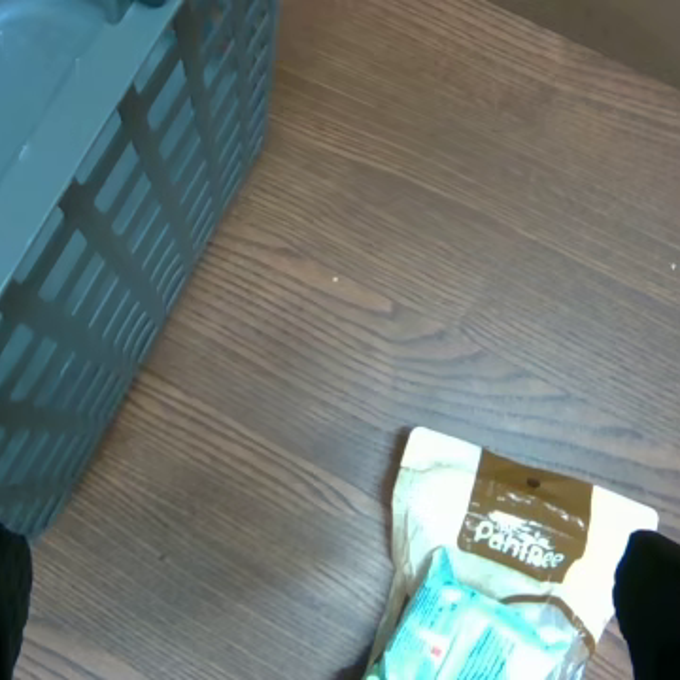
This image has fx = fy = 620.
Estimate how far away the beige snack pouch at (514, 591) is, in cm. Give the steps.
Actual size ≈ 12.9 cm
Endpoints: (394, 551), (607, 622)
Size in pixels = √((607 - 394)² + (622 - 551)²) = 225 px
Distance from the camera = focal length · actual size / size in pixels = 620 · 12.9 / 225 = 35.5 cm
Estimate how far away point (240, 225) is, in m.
0.434
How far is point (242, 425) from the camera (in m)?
0.405
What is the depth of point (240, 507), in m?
0.395
